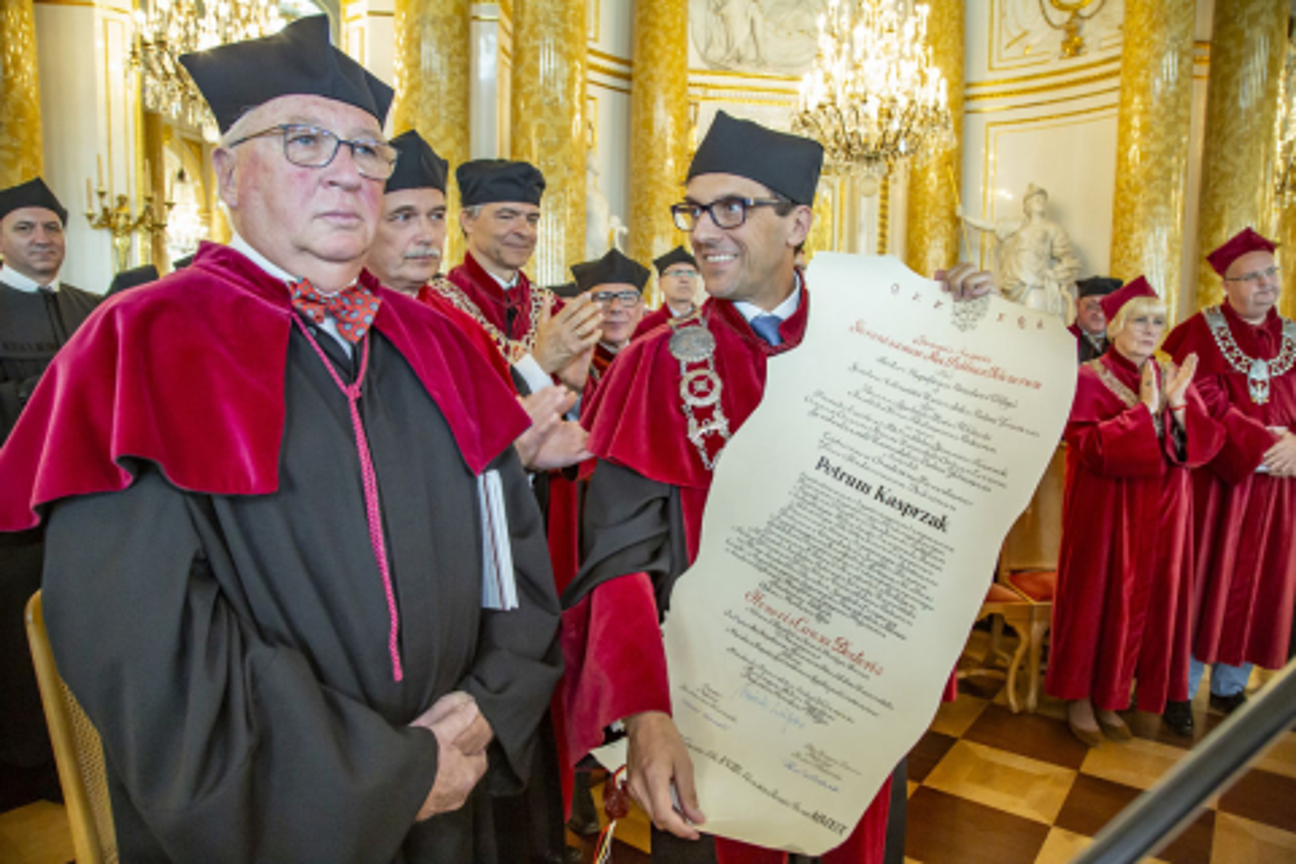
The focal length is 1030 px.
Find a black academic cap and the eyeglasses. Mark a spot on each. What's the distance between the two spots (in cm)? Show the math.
Black academic cap: pixel (284, 74), depth ≈ 92.0 cm
Eyeglasses: pixel (328, 149), depth ≈ 92.8 cm
Difference in the image plane ≈ 7.5 cm
Depth difference = 92.8 - 92.0 = 0.8 cm
Distance = √(difference in the image plane² + depth difference²) = √(7.5² + 0.8²) = 7.5 cm
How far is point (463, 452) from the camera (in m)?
0.997
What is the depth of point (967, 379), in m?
0.799
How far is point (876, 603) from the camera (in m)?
0.813
